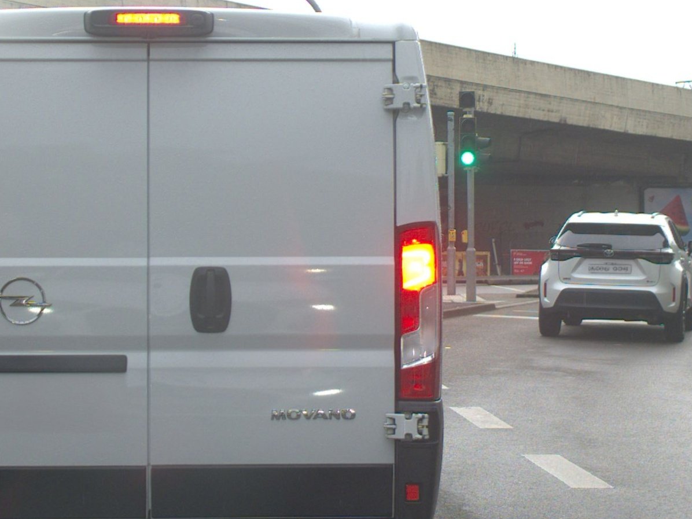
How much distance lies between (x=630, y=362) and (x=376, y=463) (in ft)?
46.4

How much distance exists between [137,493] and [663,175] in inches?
2636

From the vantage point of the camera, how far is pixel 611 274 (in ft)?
78.1

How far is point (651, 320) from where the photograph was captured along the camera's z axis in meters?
24.7

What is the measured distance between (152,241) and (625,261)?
17528 millimetres

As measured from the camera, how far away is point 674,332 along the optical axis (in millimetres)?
25443

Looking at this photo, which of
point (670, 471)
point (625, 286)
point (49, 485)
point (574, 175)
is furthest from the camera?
point (574, 175)

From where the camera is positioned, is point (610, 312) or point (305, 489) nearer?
point (305, 489)

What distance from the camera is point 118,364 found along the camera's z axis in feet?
21.9

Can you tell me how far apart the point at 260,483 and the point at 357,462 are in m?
0.34

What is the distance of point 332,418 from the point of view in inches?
263

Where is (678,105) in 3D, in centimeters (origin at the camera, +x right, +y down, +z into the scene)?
(1090, -505, 6551)

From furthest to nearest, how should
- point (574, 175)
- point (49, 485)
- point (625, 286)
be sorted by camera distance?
point (574, 175), point (625, 286), point (49, 485)

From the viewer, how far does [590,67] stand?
61032 mm

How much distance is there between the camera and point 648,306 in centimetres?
2372

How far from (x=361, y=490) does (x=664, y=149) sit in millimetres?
64779

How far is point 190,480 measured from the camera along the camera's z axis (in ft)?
21.8

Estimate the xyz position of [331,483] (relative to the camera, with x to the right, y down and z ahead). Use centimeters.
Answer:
(-5, 75, 667)

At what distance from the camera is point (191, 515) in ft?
21.7

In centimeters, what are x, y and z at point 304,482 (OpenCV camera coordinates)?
(-14, 74, 666)

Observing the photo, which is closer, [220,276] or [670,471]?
[220,276]

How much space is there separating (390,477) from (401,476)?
0.17 feet
